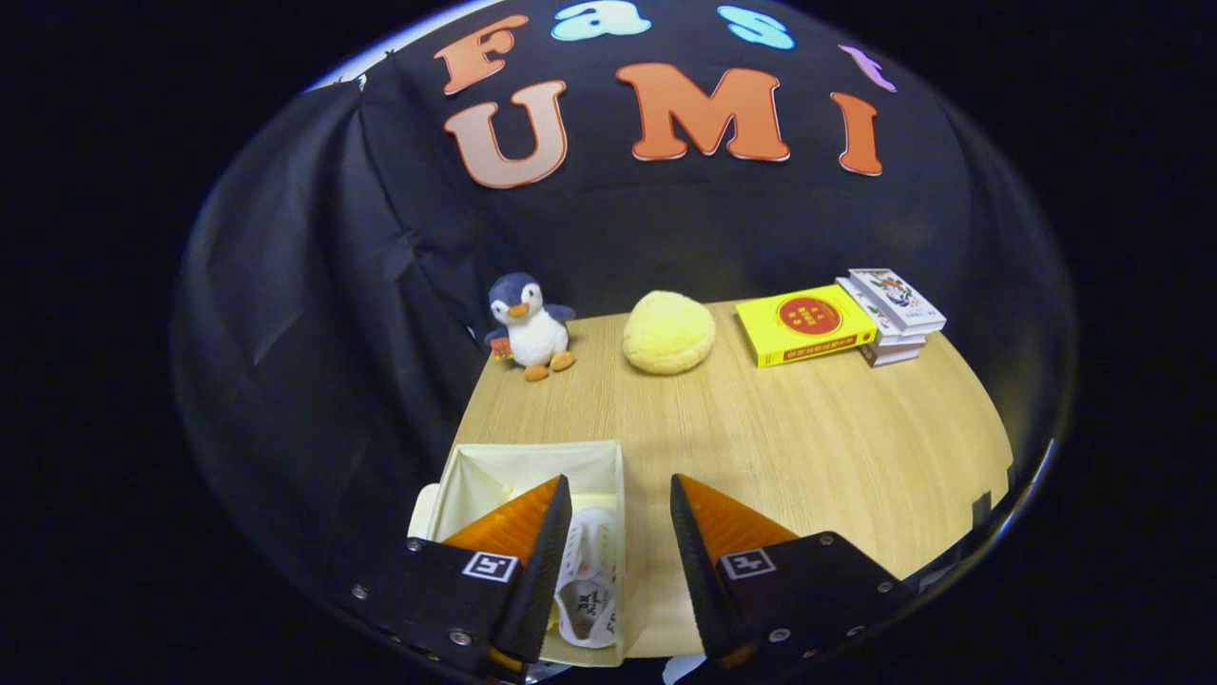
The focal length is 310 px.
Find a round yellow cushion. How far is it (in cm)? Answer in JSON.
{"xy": [668, 331], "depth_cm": 49.0}
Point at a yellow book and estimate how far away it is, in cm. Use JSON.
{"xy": [804, 323], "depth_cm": 51.3}
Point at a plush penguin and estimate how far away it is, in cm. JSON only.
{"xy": [529, 326], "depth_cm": 55.3}
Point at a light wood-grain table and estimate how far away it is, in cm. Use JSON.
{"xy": [789, 438], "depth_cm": 40.2}
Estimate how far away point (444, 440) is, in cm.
93.8
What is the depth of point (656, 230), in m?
0.66
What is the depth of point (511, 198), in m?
0.63
